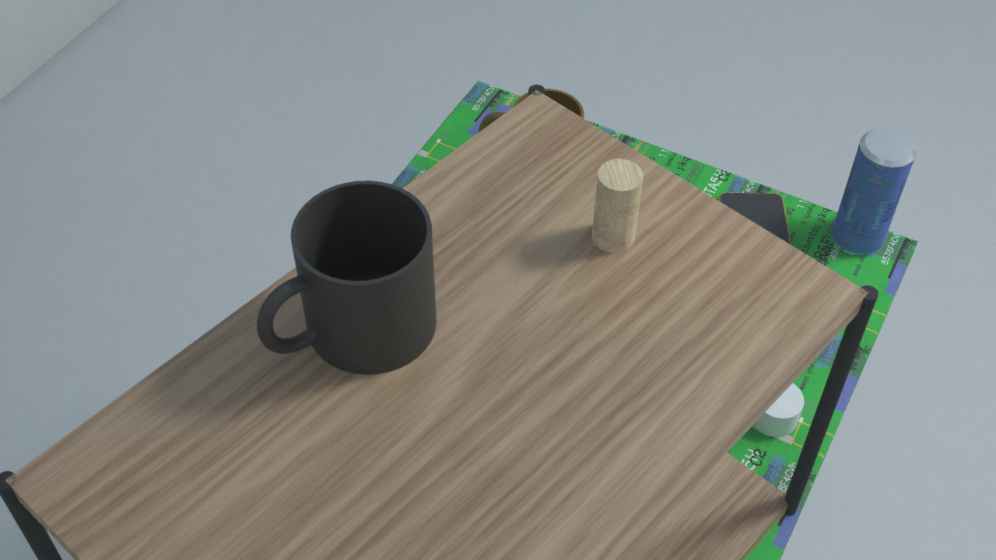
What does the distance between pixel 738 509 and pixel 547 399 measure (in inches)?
13.37

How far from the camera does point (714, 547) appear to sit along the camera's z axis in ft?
3.408

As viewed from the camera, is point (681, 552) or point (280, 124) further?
point (280, 124)

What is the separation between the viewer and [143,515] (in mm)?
740

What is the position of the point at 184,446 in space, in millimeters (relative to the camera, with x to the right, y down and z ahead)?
(-194, 103, 771)

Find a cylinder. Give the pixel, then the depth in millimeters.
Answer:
(616,204), 839 millimeters

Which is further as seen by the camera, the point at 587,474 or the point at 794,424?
the point at 794,424

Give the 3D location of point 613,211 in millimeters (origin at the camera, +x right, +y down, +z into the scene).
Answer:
(79, -47, 844)

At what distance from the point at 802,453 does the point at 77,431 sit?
1.845 feet

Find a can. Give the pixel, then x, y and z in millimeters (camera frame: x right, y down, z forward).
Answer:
(873, 190), at (362, -86, 1198)

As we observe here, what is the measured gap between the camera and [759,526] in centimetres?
105.2

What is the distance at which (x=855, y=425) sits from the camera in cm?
216.3

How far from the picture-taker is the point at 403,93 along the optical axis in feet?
8.889

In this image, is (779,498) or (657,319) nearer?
(657,319)

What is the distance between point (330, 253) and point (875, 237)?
2.125 ft

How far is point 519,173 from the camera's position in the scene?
926mm

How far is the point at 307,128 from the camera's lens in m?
2.636

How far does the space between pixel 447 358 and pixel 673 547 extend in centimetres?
33.4

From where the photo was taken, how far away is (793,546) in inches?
79.21
